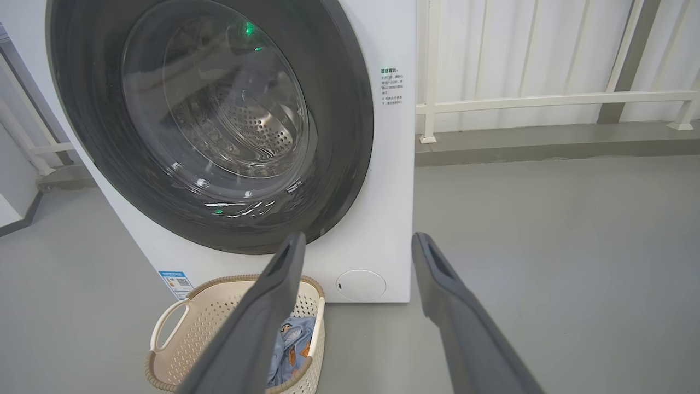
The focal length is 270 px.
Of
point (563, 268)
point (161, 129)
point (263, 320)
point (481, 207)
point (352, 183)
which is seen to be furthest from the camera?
point (481, 207)

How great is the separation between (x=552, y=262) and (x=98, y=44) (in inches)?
37.74

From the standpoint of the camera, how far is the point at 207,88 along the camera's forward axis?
0.430m

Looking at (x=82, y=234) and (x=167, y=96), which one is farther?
(x=82, y=234)

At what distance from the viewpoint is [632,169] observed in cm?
96.8

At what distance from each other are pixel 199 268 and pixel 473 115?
3.984 feet

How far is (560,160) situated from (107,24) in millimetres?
1412

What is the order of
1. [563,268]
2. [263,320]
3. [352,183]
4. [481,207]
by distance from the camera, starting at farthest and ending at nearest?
[481,207] → [563,268] → [352,183] → [263,320]

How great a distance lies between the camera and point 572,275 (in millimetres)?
612

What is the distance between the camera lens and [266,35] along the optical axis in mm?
336

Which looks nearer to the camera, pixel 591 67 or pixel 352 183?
pixel 352 183

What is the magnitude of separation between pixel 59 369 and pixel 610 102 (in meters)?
1.941

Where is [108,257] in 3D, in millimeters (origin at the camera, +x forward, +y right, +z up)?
(877, -791, -201)

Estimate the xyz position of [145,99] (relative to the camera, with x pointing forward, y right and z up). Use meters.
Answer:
(0.414, -0.315, 0.150)

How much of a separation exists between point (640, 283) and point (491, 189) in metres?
0.472

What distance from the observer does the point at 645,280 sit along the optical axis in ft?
1.870

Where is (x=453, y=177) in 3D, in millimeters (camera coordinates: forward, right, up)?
(1078, 417, 75)

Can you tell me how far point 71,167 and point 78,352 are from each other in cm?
130.8

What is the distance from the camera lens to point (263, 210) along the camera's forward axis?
453mm

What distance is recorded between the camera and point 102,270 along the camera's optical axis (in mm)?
822

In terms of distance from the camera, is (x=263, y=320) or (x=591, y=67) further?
(x=591, y=67)

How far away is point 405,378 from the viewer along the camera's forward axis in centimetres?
47.0

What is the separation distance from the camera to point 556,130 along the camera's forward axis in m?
1.188
